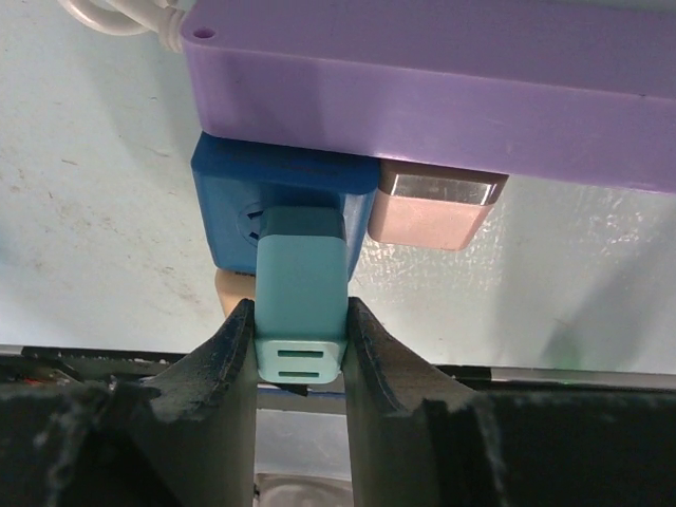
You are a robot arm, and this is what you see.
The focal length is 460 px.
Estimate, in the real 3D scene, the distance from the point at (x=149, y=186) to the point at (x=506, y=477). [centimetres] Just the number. 23.8
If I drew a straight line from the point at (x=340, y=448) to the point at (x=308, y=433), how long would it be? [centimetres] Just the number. 7.0
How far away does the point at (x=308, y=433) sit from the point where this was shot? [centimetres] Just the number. 60.0
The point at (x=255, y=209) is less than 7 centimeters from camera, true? no
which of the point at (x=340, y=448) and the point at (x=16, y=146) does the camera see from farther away point at (x=340, y=448)
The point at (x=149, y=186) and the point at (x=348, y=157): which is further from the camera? point at (x=149, y=186)
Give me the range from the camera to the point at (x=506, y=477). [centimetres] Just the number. 3.2
